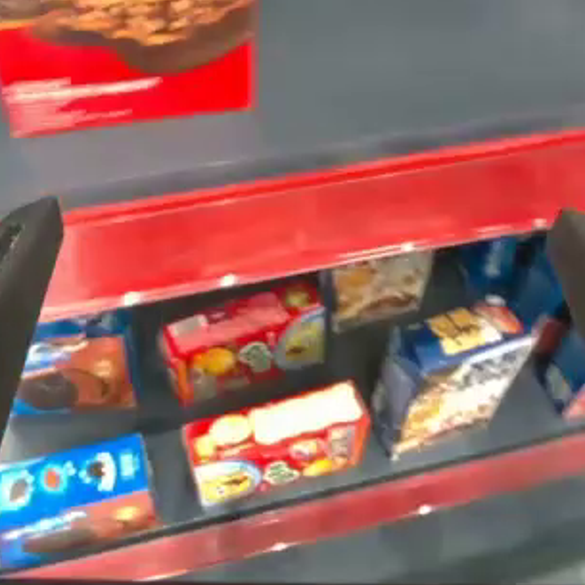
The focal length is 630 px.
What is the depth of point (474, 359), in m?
0.488
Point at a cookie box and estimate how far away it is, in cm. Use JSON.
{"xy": [286, 442], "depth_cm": 50.5}
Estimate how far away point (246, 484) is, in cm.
53.2
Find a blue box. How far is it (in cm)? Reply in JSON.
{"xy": [70, 499], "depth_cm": 47.4}
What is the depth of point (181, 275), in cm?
24.8
